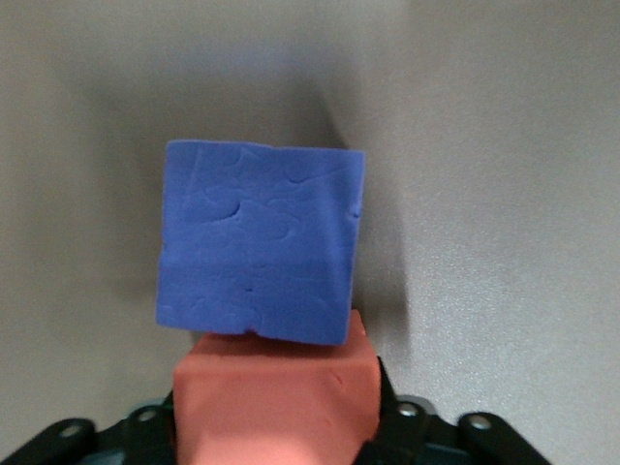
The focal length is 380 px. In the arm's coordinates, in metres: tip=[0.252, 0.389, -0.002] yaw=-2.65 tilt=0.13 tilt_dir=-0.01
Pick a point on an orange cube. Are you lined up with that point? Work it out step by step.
Orange cube: pixel (276, 397)
Going straight down, the gripper lands at: (287, 370)
Error right in the picture ≈ 0.007 m, ignoring height (the point only appears left of the landing spot because of the viewpoint)
Error up in the picture ≈ 0.015 m, ignoring height (the point only appears below the landing spot because of the viewpoint)
Picture right, in the arm's axes = (cos(yaw), sin(yaw)) = (cos(-2.65), sin(-2.65)) = (-0.882, -0.472)
Picture up, in the arm's axes = (-sin(yaw), cos(yaw)) = (0.472, -0.882)
Move = error right × picture right + error up × picture up = 0.007 × (-0.882, -0.472) + 0.015 × (0.472, -0.882) = (0.001, -0.017) m
New position = tip + move = (0.252, 0.389) + (0.001, -0.017) = (0.253, 0.372) m
Distance to move = √(0.001² + (-0.017)²) = 0.017 m
Lined up (within 0.02 m)? 0.017 < 0.02, so yes
